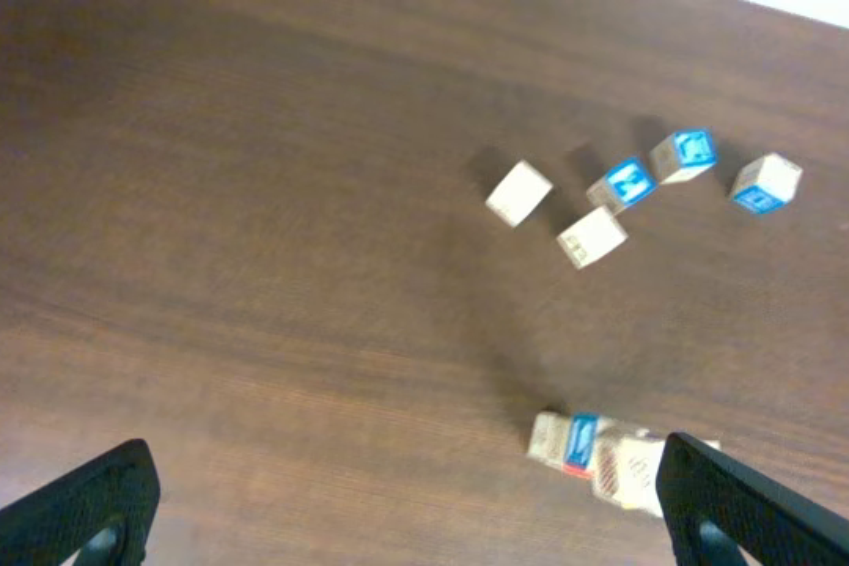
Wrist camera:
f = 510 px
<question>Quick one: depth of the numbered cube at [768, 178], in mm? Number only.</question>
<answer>402</answer>
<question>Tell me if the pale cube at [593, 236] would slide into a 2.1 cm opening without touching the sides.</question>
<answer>no</answer>
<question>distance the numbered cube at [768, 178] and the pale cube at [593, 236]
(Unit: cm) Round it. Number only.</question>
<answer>16</answer>
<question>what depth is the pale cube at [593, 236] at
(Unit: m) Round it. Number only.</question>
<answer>0.37</answer>
